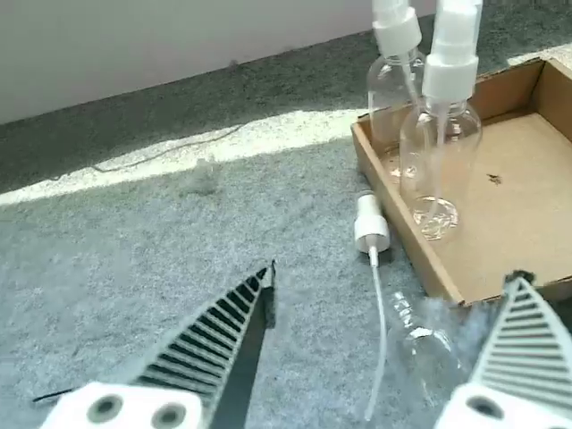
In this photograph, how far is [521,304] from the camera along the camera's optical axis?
101 mm

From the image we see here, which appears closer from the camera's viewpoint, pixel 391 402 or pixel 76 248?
pixel 391 402

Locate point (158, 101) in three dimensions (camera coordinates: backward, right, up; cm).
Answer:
(-43.4, -13.6, 12.1)

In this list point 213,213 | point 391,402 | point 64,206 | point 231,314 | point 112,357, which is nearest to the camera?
point 231,314

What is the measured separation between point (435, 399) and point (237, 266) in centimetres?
15.0

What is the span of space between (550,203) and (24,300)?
15.23 inches

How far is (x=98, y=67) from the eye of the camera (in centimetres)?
43.4

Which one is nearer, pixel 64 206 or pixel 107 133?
pixel 64 206

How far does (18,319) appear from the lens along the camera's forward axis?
303mm

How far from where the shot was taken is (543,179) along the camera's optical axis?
0.920ft

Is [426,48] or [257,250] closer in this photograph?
[257,250]

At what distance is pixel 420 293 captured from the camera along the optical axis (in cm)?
25.2

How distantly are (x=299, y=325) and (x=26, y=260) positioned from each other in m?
0.241

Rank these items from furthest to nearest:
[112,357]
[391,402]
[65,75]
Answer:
[65,75], [112,357], [391,402]

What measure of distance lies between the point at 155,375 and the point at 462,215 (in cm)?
24.4

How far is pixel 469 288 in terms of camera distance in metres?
0.247

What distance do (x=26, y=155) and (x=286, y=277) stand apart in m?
0.328

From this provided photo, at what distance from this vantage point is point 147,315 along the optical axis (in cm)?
28.3

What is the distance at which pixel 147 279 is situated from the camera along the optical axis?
30.1 cm

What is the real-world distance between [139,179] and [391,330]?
0.253 metres

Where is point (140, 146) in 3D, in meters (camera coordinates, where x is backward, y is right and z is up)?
(-0.394, -0.141, 0.067)

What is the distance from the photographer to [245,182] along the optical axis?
338mm

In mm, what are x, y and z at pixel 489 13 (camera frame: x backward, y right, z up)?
(-406, 205, 202)
